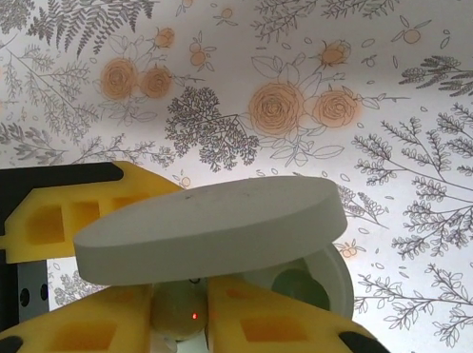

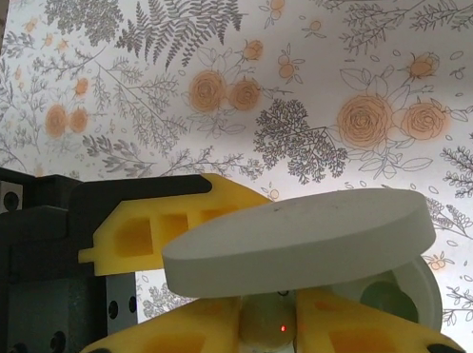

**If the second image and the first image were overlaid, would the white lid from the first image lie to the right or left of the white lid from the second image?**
left

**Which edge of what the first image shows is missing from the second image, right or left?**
right

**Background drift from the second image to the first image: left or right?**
left

